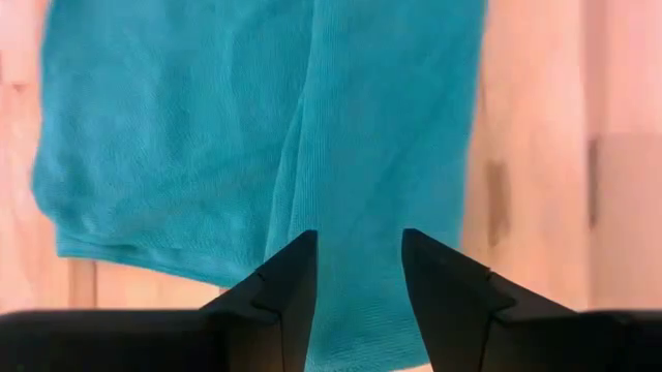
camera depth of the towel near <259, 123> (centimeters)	16
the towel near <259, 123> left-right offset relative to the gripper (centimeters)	left by 5
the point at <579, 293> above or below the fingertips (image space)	below
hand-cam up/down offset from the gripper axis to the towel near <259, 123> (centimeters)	up by 3
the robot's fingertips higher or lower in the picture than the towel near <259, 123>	lower
